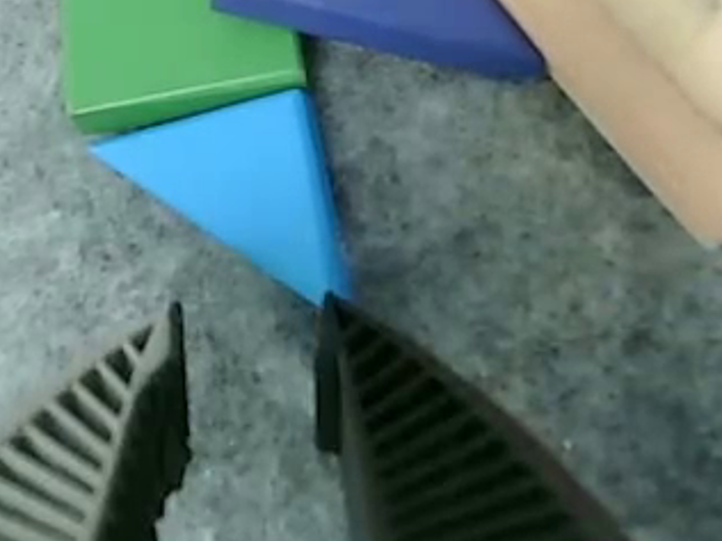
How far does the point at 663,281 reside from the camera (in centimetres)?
13.7

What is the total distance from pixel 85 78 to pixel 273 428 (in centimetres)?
5.3

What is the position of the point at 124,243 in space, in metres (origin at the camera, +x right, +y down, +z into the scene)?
(-0.034, -0.004, 0.147)

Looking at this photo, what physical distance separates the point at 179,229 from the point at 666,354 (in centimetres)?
6.6

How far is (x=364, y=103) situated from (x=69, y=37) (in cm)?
4.2

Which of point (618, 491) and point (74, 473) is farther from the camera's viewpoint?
point (618, 491)

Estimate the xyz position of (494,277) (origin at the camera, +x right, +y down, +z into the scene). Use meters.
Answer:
(0.017, 0.001, 0.139)

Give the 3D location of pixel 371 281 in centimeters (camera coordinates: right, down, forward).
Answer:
(0.1, 0.1, 14.0)

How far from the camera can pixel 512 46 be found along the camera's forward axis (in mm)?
135

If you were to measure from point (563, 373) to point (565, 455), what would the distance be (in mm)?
10

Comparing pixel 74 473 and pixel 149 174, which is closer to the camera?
pixel 74 473

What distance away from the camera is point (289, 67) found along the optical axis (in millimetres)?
136

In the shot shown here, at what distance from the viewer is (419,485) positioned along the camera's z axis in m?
0.10

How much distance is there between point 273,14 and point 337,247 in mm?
32

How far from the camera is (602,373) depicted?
0.14m

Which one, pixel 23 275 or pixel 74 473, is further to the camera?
pixel 23 275

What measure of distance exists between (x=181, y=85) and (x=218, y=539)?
0.06 meters

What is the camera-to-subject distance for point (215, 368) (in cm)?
14.2

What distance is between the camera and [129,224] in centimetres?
14.8

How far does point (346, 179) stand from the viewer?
143mm

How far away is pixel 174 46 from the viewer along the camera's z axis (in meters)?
0.14
